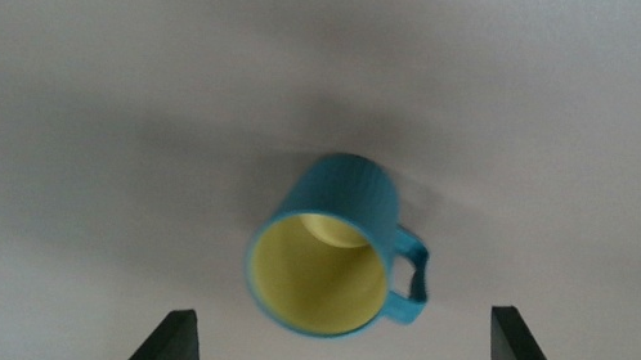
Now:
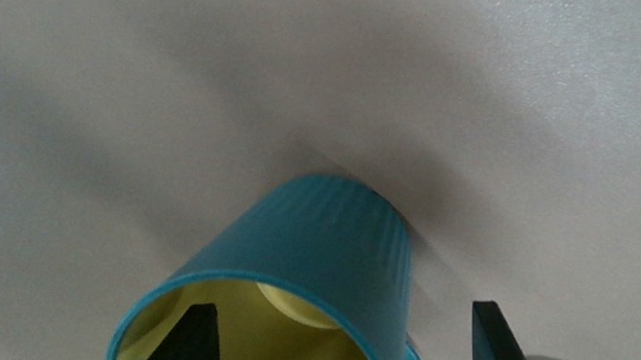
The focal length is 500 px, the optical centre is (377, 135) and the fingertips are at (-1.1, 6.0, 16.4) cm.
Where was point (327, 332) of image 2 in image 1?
[358, 249]
